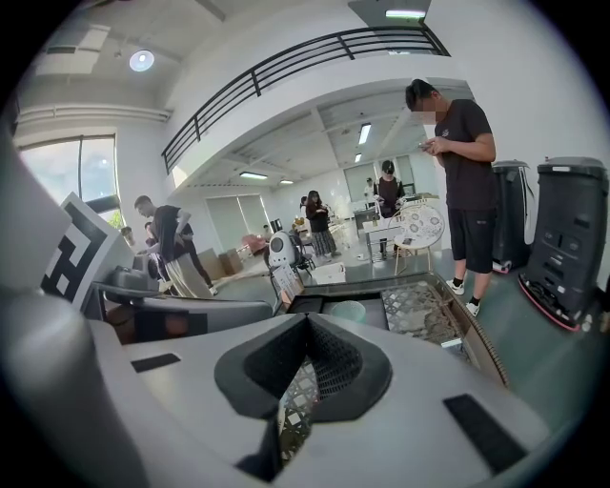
the depth at the spot at pixel column 340, row 267? (in m) 1.66 m
the depth at the spot at pixel column 253, row 262? (in m) 4.33 m
the depth at the cup near column 349, row 312? (in m) 0.29 m
the depth at the spot at pixel column 409, row 255? (in m) 1.77 m
the depth at the spot at pixel column 250, row 208? (in m) 5.43 m
the depth at the spot at pixel column 314, row 244? (in m) 3.03 m
how far away is the spot at pixel column 340, row 267 from the cup near column 349, row 312
(in m) 1.40 m
